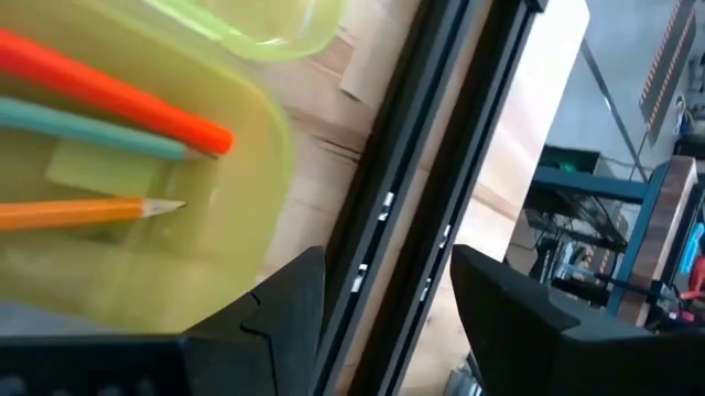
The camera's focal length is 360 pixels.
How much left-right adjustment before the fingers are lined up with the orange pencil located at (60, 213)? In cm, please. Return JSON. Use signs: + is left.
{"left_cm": 9.7}
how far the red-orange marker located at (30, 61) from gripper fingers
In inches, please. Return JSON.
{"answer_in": 4.4}
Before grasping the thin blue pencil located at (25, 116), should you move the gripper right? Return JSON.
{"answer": false}
